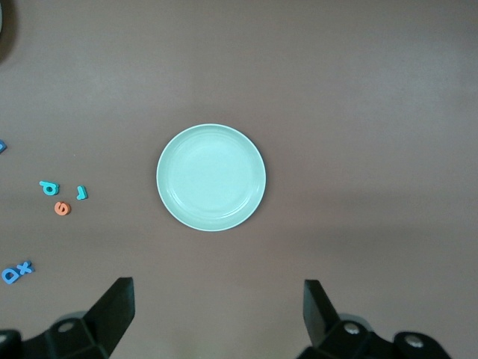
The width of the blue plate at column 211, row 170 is 19.9 cm.
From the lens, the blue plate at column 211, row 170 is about 54.5 cm away.
